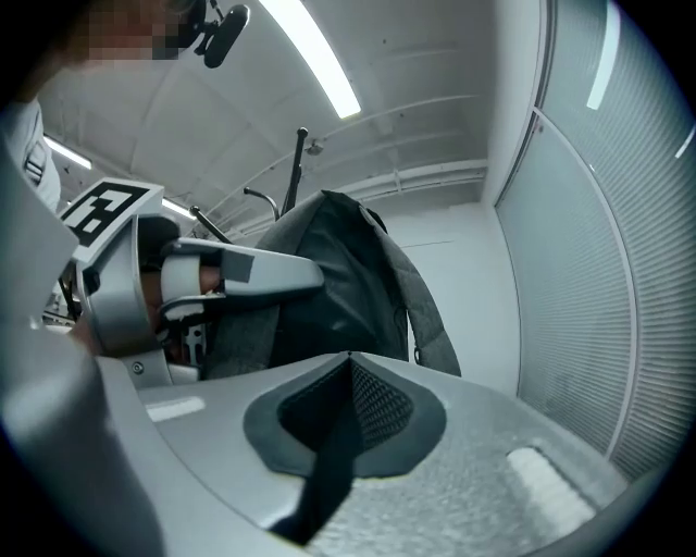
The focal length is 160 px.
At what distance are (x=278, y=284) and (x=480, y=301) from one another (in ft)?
5.892

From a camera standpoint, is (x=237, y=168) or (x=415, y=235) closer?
(x=415, y=235)

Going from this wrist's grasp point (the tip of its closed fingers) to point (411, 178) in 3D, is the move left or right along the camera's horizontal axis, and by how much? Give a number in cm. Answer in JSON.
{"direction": "right", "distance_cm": 66.9}

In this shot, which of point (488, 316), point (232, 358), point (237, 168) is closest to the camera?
point (232, 358)

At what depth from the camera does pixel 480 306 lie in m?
1.309

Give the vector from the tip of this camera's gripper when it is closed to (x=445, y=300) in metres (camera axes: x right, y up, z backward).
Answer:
(0.971, -0.215, -1.404)

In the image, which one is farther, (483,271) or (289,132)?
(289,132)

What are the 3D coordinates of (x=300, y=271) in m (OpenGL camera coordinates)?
(-0.034, 0.002, -0.112)

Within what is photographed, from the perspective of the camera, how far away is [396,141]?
161.7 centimetres

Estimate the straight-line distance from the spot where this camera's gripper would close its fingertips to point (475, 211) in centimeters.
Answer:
224.4

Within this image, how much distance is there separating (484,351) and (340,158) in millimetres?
2754

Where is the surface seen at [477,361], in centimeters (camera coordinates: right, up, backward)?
(117.1, -80.0, -117.0)

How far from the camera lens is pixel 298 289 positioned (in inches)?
4.25

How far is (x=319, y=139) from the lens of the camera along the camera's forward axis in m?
1.301

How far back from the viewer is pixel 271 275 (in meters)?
0.094

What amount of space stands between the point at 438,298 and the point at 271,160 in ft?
9.749

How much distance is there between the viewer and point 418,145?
62.82 inches

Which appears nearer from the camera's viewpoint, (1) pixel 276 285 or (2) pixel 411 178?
(1) pixel 276 285

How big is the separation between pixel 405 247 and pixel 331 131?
1496 millimetres

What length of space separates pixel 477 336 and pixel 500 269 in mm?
701

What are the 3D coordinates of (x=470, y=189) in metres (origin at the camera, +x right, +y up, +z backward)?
(1.507, 1.058, -1.647)

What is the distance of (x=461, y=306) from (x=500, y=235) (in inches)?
31.83

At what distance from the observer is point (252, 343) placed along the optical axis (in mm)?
89

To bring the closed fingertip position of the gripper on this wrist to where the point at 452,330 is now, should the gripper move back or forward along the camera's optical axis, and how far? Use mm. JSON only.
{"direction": "forward", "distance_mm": 1282}

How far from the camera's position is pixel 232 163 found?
6.830 feet

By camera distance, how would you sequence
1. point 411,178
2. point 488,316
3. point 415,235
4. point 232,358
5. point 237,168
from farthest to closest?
point 237,168 > point 415,235 > point 411,178 > point 488,316 > point 232,358

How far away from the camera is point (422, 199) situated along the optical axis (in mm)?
1938
